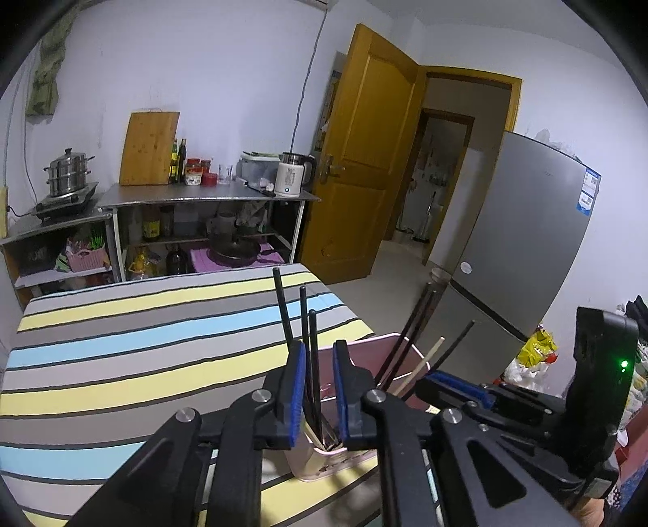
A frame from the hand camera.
**Determine whether the pink bin near [320, 466] or pixel [210, 356] is closer to the camera.**
pink bin near [320, 466]

**what depth is the open yellow door near [365, 162] at
Answer in inches. Digits only.**
62.0

**what's the real distance the pink bin near [320, 466] to pixel [207, 254]
Answer in inches. Digits only.**
55.3

**Give the depth of the striped table near [142, 345] relative to the camera. Answer in inches. Digits only.**
12.9

**Q: distance between the grey fridge near [527, 243] and the striped table near [142, 345]? Answer in inches. Digits only.**
49.2

**Estimate the distance between the camera and the grey fridge near [527, 243]. Answer in inches. Digits only.**
29.6

**What is the distance between pixel [324, 245] and the open yellow door near [365, 162], measured point to point? Answer in inches. Digits only.**
26.3

